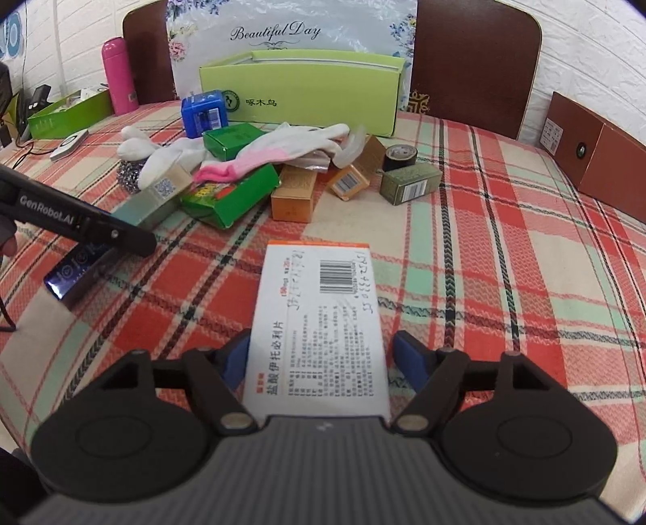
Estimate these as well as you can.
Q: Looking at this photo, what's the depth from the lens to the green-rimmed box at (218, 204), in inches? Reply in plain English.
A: From where the picture was taken, the green-rimmed box at (218, 204) is about 7.8 inches away.
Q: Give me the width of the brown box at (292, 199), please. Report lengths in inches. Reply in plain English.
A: In reality, the brown box at (292, 199) is 1.2 inches wide.
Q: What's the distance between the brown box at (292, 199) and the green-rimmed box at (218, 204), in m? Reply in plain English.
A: The straight-line distance between the brown box at (292, 199) and the green-rimmed box at (218, 204) is 0.056 metres.
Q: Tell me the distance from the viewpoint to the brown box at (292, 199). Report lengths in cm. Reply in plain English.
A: The brown box at (292, 199) lies at roughly 22.3 centimetres from the camera.
